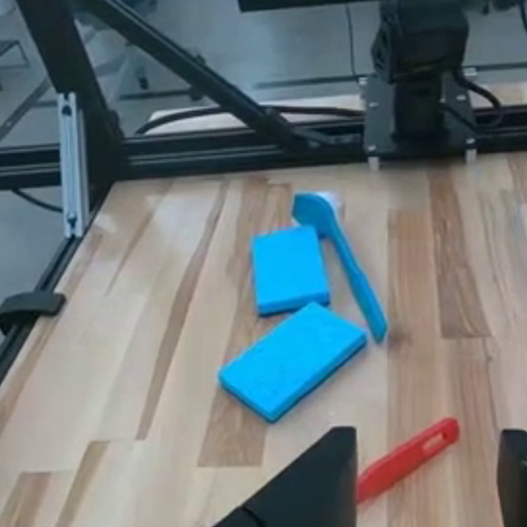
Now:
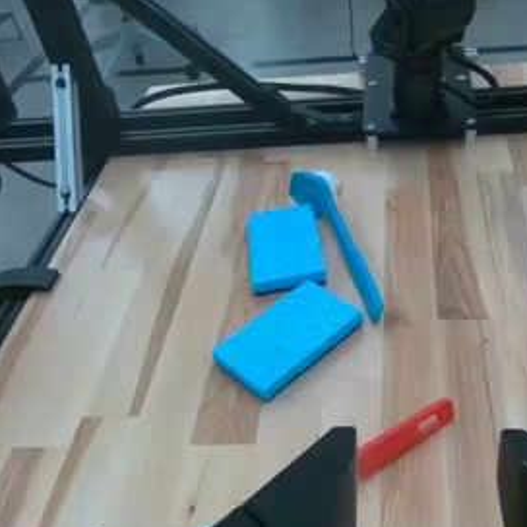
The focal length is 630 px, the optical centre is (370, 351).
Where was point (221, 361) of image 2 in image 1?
[227, 383]
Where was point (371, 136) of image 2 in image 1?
[372, 157]
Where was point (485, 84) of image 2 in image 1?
[486, 103]
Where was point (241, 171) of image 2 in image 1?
[244, 194]
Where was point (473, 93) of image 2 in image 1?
[473, 113]
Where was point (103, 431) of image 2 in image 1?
[110, 454]
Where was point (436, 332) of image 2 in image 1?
[440, 351]
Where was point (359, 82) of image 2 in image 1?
[359, 103]
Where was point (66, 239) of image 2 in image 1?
[73, 263]
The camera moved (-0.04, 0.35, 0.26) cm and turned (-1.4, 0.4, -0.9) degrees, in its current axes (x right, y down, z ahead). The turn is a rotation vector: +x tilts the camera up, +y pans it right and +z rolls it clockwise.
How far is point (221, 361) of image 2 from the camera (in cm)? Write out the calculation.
Match in image 1: (227, 383)
Lens distortion: small
Corrected for the turn = (227, 383) rotated by (1.4, -0.4, 0.9) degrees = (222, 365)
Disparity in y = 365 - 361 = 4 px, too small to triangulate
Depth: about 45.0 cm
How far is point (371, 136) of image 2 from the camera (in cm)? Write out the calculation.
Match in image 1: (372, 157)
Lens distortion: small
Corrected for the turn = (372, 157) rotated by (1.4, -0.4, 0.9) degrees = (371, 140)
Disparity in y = 140 - 136 = 4 px, too small to triangulate
Depth: about 64.0 cm
